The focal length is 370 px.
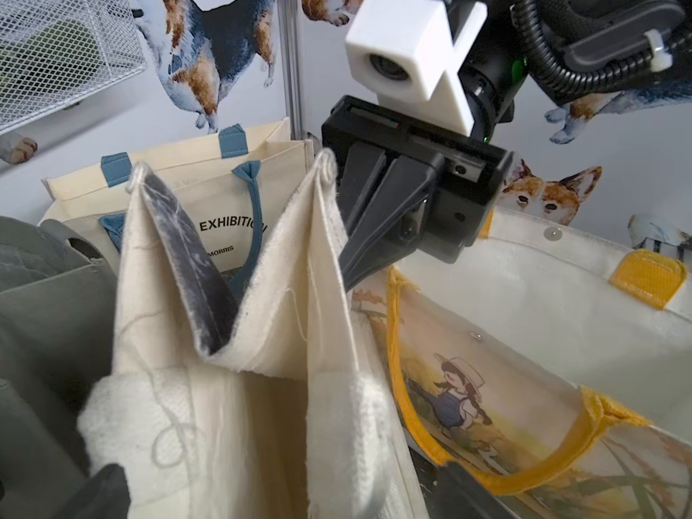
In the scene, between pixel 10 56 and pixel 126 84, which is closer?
pixel 10 56

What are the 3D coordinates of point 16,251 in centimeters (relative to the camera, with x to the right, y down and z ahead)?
(-31.3, -0.8, 30.5)

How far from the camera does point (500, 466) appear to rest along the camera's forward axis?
37.5 cm

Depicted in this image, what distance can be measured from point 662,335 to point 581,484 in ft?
0.445

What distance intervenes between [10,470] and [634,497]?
1.497ft

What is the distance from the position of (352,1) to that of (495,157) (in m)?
0.693

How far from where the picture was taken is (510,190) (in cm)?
81.3

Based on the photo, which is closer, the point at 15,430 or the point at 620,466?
the point at 15,430

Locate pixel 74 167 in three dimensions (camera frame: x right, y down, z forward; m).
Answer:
(-0.417, -0.133, 0.512)

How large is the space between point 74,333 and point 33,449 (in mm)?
80

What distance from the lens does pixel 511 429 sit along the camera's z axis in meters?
0.334

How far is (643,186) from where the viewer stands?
70.9cm

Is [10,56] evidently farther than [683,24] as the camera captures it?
Yes

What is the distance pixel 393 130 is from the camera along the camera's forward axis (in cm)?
21.3

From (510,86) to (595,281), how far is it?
0.717 feet

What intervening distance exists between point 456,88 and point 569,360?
1.109 feet

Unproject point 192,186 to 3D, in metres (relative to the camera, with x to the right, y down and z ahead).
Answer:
(-0.182, -0.080, 0.415)

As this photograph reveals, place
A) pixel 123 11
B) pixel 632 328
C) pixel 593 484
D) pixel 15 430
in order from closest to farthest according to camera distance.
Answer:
1. pixel 15 430
2. pixel 593 484
3. pixel 632 328
4. pixel 123 11

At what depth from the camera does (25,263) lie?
30.9 centimetres

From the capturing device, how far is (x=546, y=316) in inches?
16.25

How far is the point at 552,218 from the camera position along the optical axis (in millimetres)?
802

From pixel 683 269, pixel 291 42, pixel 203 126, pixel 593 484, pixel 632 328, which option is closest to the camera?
pixel 593 484

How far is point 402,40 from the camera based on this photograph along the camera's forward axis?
133 mm
